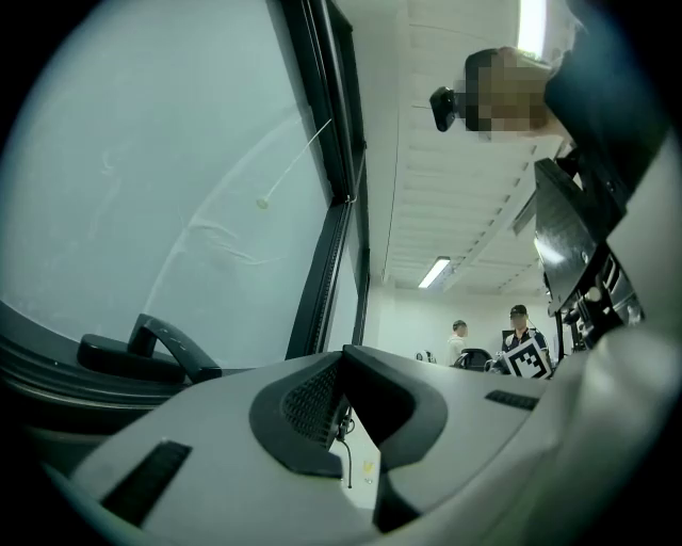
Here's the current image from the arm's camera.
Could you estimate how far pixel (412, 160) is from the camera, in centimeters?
143.4 centimeters.
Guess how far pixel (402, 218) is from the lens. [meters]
2.163 meters.
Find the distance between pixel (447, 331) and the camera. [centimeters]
306.0 centimeters.
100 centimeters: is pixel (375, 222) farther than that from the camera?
Yes.
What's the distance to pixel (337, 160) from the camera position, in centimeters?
55.6 centimeters.
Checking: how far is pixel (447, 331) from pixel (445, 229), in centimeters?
223.7 centimeters.
